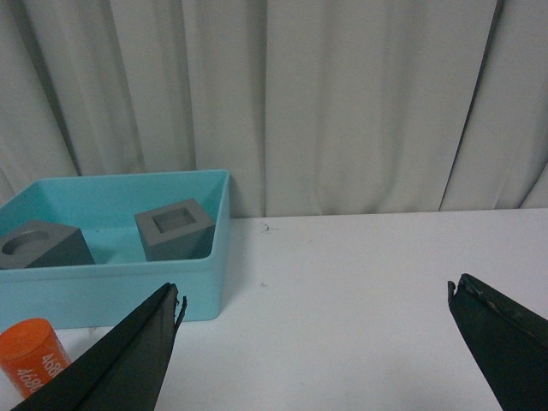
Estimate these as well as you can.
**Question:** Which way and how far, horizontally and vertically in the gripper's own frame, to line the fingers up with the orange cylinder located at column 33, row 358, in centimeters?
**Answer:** left 22.3, down 19.6

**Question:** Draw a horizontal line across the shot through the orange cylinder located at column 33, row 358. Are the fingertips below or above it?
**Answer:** above

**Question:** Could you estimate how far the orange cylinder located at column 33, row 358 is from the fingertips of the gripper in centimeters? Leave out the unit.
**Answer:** 32.0

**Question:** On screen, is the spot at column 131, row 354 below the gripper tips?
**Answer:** yes

